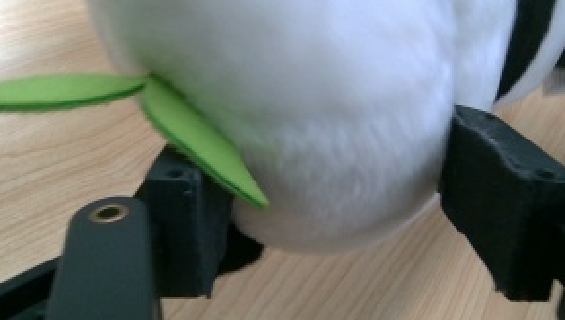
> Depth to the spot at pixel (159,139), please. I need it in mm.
Its depth is about 222 mm.
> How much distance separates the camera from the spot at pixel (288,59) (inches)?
3.6 in or so.
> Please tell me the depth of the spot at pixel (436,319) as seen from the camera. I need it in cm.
I'd say 20.8 cm.
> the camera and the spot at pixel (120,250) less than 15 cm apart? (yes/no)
yes
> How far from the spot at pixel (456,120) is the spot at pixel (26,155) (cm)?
Close to 18.5 cm.
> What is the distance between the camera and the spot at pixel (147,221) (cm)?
It's about 7.1 cm away.
